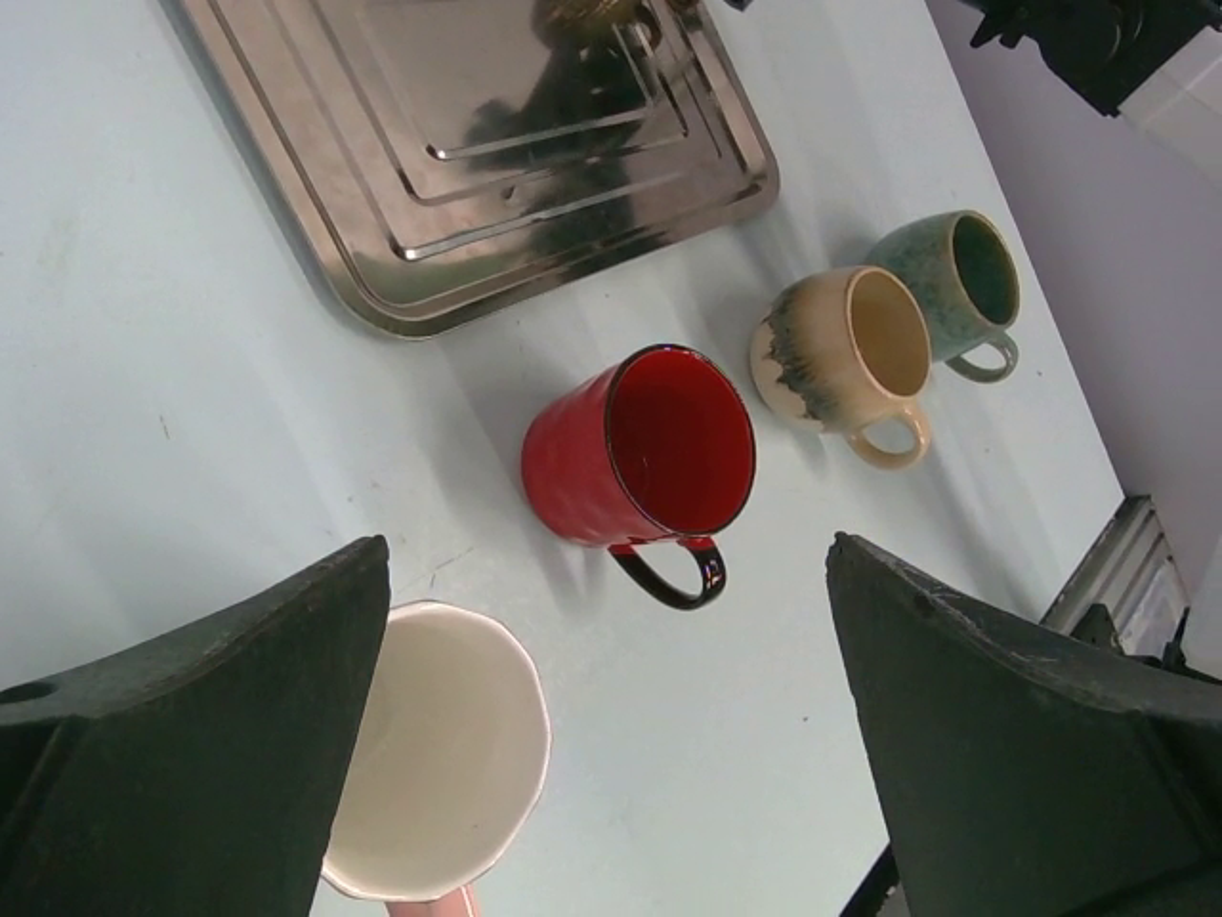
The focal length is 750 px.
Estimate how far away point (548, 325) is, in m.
0.411
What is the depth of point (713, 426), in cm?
37.5
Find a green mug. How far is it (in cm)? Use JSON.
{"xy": [951, 258], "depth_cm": 51.3}
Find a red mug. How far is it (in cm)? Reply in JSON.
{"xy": [642, 457], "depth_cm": 41.2}
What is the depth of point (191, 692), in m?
0.080
